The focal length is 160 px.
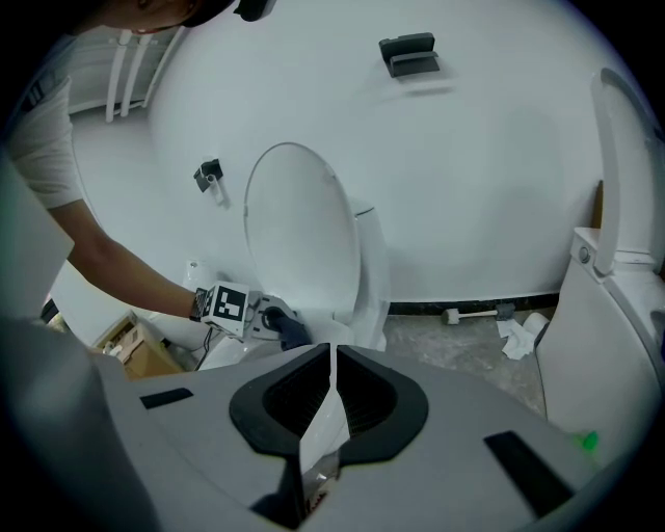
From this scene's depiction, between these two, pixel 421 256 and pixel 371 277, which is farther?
pixel 421 256

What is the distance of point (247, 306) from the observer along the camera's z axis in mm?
268

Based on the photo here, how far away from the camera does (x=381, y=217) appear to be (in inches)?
22.82

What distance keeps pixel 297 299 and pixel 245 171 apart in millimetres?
727

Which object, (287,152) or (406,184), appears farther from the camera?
(406,184)

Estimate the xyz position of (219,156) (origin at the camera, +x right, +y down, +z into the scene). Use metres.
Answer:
(-0.661, -0.645, 0.670)

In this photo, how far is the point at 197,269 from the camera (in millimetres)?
950

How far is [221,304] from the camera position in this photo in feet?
0.726

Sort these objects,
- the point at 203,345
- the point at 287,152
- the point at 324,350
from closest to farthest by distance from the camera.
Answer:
1. the point at 324,350
2. the point at 287,152
3. the point at 203,345

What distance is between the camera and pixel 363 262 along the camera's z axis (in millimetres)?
333

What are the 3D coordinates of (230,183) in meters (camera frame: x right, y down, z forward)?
(-0.604, -0.493, 0.746)

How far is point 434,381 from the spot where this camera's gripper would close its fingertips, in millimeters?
74

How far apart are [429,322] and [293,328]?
26.95 inches

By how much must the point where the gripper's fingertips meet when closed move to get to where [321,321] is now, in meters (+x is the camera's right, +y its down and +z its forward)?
(-0.022, 0.063, 0.229)

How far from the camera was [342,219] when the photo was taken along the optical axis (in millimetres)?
309

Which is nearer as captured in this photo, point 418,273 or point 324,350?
point 324,350

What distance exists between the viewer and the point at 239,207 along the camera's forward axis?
2.673ft

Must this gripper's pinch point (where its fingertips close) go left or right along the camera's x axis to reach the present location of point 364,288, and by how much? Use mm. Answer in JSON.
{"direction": "right", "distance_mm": 73}

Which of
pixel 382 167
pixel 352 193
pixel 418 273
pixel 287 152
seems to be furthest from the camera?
pixel 418 273

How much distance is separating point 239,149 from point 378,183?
2.350 ft

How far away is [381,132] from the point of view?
420 mm

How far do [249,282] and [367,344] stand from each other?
45.60 inches

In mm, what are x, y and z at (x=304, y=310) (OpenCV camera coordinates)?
(-78, 109, 401)

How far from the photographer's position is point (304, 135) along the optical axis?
0.502 metres

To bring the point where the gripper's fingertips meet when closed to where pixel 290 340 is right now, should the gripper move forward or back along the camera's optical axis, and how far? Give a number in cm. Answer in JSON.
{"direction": "forward", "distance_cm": 17.9}

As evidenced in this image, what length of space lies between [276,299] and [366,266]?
208 millimetres

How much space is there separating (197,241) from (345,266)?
63.38 inches
